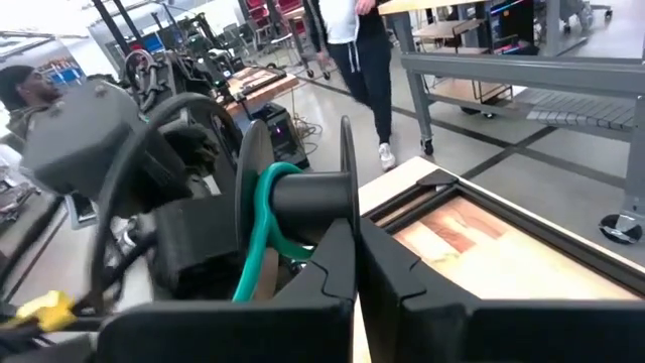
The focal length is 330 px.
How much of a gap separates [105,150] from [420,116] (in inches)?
81.62

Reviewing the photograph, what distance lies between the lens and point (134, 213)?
19.8 cm

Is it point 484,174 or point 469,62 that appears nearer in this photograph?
point 469,62

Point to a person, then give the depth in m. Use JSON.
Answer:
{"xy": [354, 40], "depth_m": 2.053}

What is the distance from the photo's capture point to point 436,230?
0.582 metres

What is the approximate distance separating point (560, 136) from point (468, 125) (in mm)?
603

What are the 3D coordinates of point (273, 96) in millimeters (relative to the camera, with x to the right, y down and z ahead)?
(-279, -489, 1923)

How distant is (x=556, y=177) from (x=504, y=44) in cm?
113.2

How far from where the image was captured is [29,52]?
4.069 metres

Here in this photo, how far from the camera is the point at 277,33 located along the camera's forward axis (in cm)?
501.4

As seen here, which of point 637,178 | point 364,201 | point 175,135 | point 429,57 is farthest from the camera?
point 429,57

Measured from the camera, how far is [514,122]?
7.234ft

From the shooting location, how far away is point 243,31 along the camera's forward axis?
15.595ft

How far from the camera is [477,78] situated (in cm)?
147.1

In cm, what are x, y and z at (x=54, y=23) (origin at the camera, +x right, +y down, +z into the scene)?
(-341.9, -199.2, 412.3)

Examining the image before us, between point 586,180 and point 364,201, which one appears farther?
point 586,180

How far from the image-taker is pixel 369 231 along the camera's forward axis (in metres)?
0.093

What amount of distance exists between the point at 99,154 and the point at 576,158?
2.145 m
